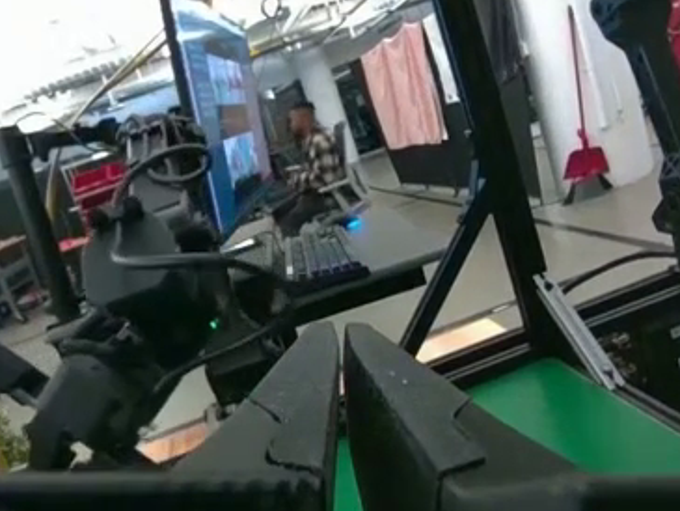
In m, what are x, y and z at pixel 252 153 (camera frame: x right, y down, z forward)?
(-0.202, -0.231, 1.358)

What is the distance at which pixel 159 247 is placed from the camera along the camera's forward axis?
0.367 meters

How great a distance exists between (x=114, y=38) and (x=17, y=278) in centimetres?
219.0

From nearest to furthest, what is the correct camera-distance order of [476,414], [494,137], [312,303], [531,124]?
[476,414] → [494,137] → [312,303] → [531,124]

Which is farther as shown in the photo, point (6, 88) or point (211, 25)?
point (6, 88)

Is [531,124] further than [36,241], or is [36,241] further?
[531,124]

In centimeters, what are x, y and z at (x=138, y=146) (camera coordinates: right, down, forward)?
(-19.6, -10.6, 56.8)

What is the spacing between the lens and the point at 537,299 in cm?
75.2

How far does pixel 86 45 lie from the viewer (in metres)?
4.458

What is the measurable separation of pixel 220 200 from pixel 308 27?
4415mm

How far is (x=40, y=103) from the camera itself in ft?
14.779

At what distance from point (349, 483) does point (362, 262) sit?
0.630 meters

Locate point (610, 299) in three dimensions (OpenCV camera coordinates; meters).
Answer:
(0.349, 0.057, 0.822)

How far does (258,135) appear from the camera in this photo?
1.458m

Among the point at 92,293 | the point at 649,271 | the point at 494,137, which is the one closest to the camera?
the point at 92,293

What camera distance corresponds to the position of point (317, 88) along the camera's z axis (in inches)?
202.78

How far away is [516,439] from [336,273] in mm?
1081

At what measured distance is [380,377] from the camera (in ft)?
0.271

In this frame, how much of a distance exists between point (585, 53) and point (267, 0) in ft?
8.181

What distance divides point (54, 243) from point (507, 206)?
87.3cm

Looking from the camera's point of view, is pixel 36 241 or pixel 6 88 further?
pixel 6 88

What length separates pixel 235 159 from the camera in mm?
1176

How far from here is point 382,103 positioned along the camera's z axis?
508.3 centimetres
